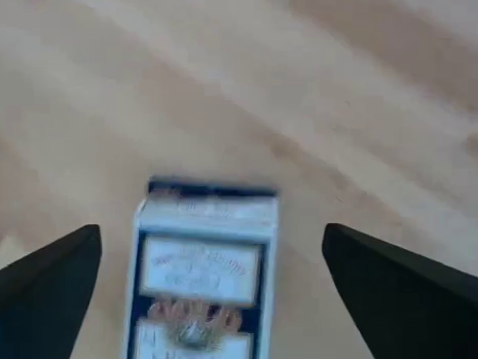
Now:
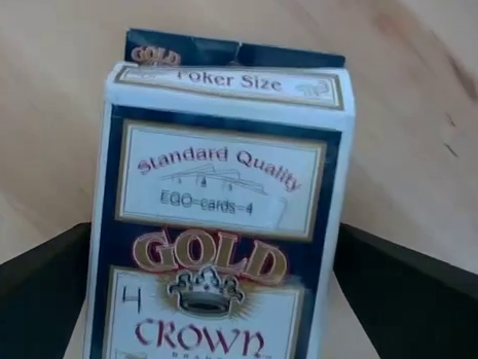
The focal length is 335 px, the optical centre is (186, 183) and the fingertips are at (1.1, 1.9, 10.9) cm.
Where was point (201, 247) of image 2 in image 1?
[189, 309]
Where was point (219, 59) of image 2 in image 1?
[202, 191]
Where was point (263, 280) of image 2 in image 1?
[227, 330]
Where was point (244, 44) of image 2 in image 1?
[215, 187]
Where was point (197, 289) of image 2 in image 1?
[188, 334]
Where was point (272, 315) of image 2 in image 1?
[234, 350]
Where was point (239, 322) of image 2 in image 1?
[214, 354]
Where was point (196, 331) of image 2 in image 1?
out of view
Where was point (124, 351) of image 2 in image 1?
out of view
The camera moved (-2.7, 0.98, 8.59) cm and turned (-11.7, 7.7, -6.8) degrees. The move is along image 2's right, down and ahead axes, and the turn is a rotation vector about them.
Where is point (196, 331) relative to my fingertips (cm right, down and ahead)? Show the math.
In image 1: out of view, so can't triangulate
Estimated depth ≈ 9.2 cm
Right of the camera = (x − centre x) × depth / focal length = (196 − 186) × 9.2 / 335 = 0.3 cm
Down from the camera = (y − centre y) × depth / focal length = (331 − 183) × 9.2 / 335 = 4.1 cm
From the fingertips = (right, down, depth) − fingertips = (0.3, 4.1, 9.2) − (1.1, 1.9, 10.9) = (-0.8, 2.2, -1.7) cm
Would the fingertips close on that exact spot? maybe
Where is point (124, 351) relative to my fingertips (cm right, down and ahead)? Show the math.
In image 1: out of view, so can't triangulate
Estimated depth ≈ 9.3 cm
Right of the camera = (x − centre x) × depth / focal length = (124 − 186) × 9.3 / 335 = -1.7 cm
Down from the camera = (y − centre y) × depth / focal length = (351 − 183) × 9.3 / 335 = 4.7 cm
From the fingertips = (right, down, depth) − fingertips = (-1.7, 4.7, 9.3) − (1.1, 1.9, 10.9) = (-2.8, 2.8, -1.6) cm
Would the fingertips close on that exact spot? no
